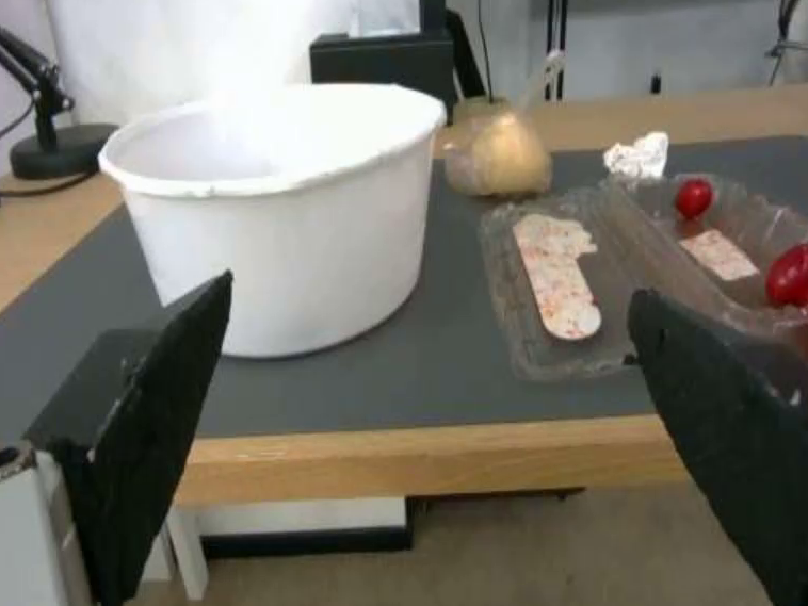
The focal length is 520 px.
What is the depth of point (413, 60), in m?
0.71
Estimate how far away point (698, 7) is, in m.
3.02
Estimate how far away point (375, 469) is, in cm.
25.8
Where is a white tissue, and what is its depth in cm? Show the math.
Location: (643, 158)
Endpoints: (603, 156), (666, 156)
Size in the image = 666 − 603 = 63 px
Actual size ≈ 6.1 cm
Distance from the camera = focal length × actual size / size in the image = 520 × 6.1 / 63 = 50.3 cm
